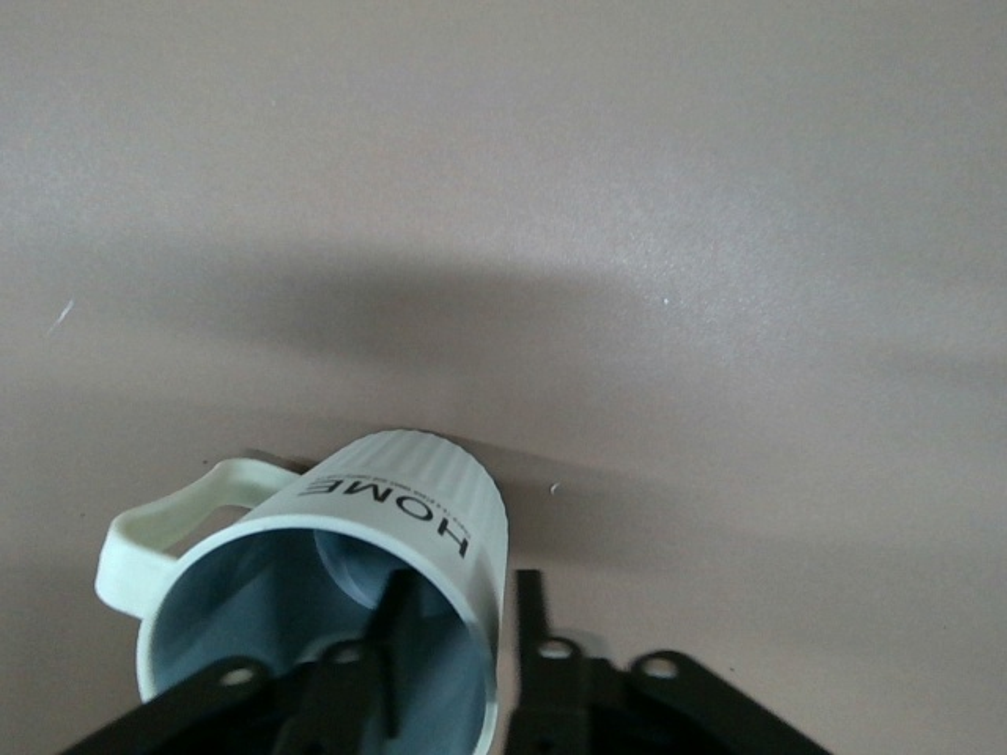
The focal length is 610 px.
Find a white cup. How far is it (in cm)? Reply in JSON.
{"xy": [285, 582], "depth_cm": 19.8}
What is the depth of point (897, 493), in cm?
20.8
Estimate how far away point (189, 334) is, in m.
0.22
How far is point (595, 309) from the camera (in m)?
0.21
